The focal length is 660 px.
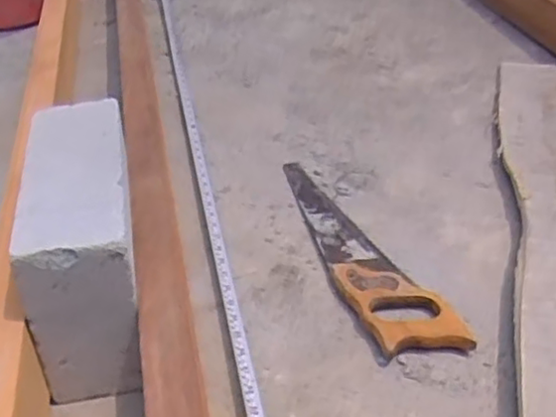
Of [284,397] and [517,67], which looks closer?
[284,397]

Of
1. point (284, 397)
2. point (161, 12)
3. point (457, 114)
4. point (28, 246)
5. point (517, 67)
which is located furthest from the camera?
point (161, 12)

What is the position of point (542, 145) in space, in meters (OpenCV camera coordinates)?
(0.405, -0.097, 1.024)

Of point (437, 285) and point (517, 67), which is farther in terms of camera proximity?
point (517, 67)

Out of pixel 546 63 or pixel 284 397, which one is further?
pixel 546 63

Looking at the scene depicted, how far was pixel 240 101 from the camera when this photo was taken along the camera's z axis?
1.212 metres

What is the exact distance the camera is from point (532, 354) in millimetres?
660

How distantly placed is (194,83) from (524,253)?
27.88 inches

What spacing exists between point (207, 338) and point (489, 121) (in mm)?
643

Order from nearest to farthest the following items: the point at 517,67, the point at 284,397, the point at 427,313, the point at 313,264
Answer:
the point at 284,397 → the point at 427,313 → the point at 313,264 → the point at 517,67

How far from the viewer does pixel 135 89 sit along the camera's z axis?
1002 mm

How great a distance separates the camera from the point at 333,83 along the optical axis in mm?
1282

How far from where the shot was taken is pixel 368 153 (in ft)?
3.489

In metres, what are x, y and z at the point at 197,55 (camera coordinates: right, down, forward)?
(-0.178, -0.338, 1.437)

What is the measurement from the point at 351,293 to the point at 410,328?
8.5cm

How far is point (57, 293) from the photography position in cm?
57.5

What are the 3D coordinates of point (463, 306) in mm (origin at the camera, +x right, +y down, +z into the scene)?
(216, 114, 775)

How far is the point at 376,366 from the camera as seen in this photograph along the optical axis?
707mm

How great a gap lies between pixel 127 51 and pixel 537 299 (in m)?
0.797

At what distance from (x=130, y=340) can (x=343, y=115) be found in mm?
676

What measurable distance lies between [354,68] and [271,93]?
0.208 meters

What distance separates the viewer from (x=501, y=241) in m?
0.878

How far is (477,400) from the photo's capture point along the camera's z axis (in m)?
0.673
